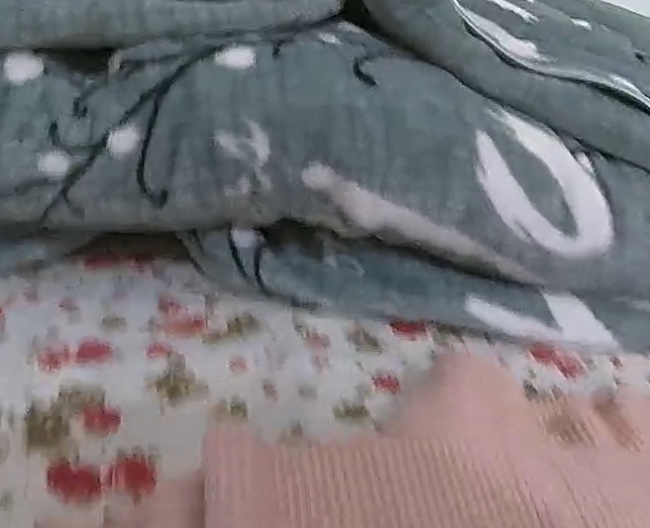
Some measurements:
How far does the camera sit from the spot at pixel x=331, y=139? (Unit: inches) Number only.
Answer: 11.0
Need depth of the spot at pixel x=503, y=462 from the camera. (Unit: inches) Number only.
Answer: 8.5
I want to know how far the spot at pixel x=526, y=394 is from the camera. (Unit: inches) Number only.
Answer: 11.3
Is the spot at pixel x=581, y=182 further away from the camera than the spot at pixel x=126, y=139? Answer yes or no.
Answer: yes
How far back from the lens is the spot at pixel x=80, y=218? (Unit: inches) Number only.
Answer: 11.4
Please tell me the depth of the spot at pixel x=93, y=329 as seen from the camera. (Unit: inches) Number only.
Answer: 11.0
